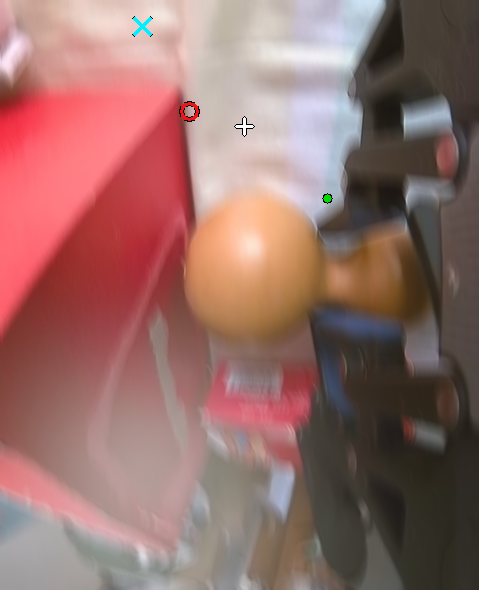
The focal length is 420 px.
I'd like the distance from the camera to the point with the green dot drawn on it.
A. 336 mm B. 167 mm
B
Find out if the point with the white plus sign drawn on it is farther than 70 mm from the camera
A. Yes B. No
A
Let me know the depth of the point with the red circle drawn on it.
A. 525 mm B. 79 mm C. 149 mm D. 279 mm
C
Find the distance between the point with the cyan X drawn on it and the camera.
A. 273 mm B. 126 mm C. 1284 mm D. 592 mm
B
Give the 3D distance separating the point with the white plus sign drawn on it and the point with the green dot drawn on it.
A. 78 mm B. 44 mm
B
